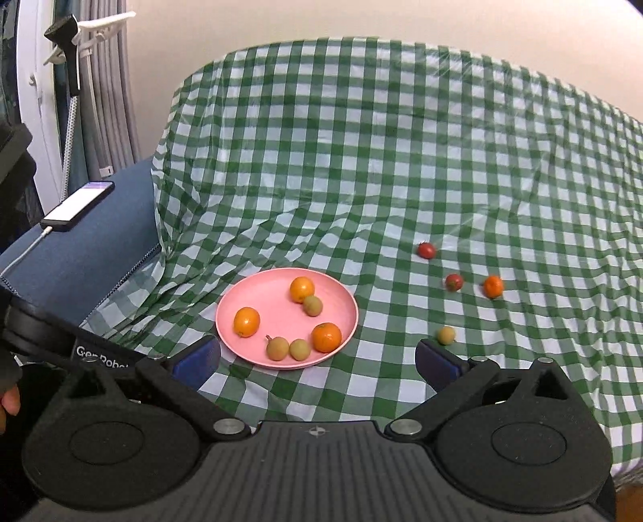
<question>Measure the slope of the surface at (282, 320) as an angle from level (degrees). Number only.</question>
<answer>1</answer>
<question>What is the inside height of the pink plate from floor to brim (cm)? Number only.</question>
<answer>1.9</answer>
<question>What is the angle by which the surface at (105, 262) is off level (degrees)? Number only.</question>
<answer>84</answer>
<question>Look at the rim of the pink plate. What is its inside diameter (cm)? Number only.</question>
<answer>18.8</answer>
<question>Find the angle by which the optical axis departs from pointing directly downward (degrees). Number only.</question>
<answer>54</answer>
